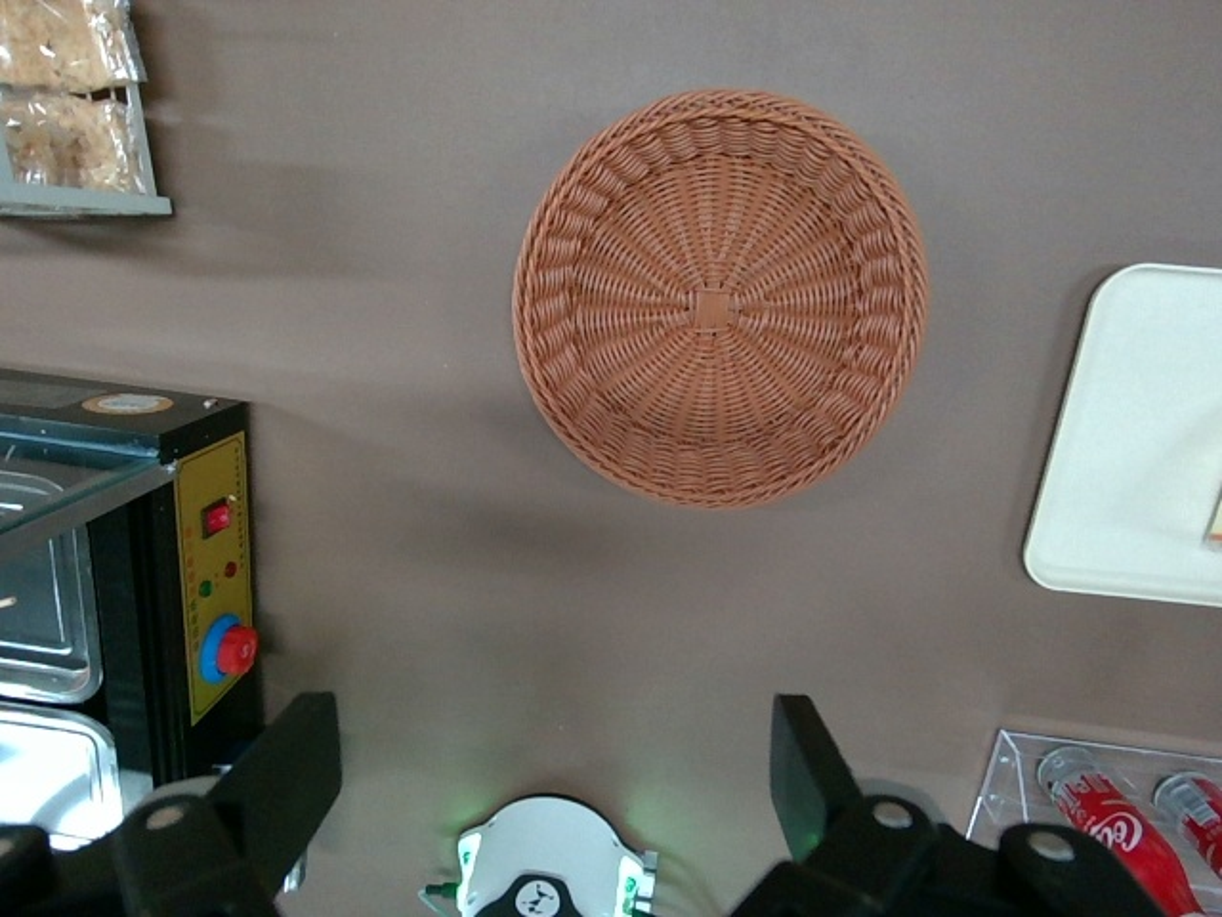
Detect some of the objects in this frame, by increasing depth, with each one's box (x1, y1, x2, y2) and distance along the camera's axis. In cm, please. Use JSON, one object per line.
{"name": "gray rack", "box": [0, 84, 172, 220], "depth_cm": 52.4}
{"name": "bagged bread", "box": [0, 90, 147, 193], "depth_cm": 53.9}
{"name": "brown wicker basket", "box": [514, 90, 926, 508], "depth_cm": 56.2}
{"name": "white tray", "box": [1025, 264, 1222, 606], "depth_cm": 59.8}
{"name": "red soda bottle", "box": [1037, 747, 1203, 917], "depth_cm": 64.1}
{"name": "clear plastic bin", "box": [968, 730, 1222, 913], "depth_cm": 68.4}

